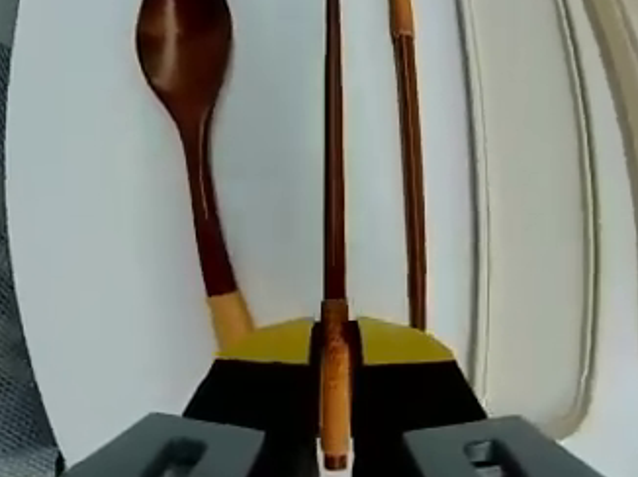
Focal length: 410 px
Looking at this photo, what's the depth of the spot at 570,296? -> Around 147 millimetres.
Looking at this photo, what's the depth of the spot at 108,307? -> Around 151 millimetres.
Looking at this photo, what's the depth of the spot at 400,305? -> Around 148 millimetres.
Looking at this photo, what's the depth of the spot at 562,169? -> Around 146 millimetres.
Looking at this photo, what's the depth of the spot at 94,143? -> Around 150 millimetres.
